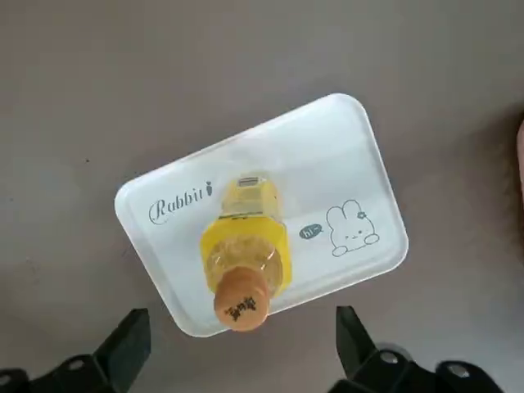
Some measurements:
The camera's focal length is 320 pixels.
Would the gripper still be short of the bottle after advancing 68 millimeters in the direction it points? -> Nope
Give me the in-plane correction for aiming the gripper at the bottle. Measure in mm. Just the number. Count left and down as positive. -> (3, -21)
